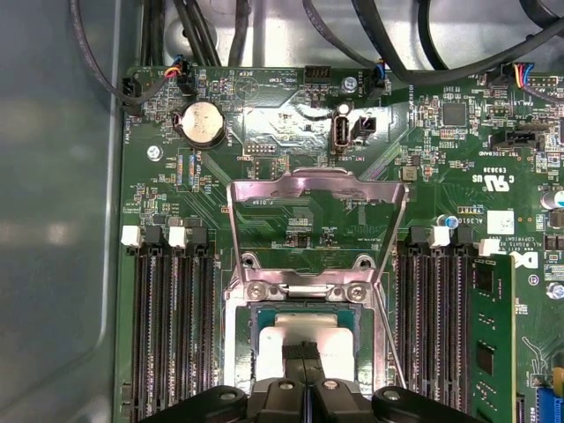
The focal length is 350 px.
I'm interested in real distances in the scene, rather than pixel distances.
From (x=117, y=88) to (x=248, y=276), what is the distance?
109 millimetres

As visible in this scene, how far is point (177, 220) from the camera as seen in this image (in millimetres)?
168

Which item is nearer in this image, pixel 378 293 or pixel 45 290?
pixel 45 290

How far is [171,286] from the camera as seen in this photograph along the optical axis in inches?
6.46

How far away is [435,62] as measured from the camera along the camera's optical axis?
0.578ft

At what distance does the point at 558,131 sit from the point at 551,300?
0.08 m

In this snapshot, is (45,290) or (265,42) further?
(265,42)

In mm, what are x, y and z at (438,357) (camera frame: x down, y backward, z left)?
(66, -162, -74)

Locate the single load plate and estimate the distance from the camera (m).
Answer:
(317, 177), 0.111 m

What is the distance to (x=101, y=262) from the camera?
158 mm

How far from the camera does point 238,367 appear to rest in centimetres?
16.4

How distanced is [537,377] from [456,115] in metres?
0.13

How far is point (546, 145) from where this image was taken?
0.17 m

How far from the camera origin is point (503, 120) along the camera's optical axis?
0.560 ft

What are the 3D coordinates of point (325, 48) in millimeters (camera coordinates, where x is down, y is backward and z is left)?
(-89, -186, -24)

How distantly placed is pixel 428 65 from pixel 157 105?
0.14 meters

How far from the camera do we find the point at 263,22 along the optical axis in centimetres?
18.8

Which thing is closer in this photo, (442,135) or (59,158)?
(59,158)
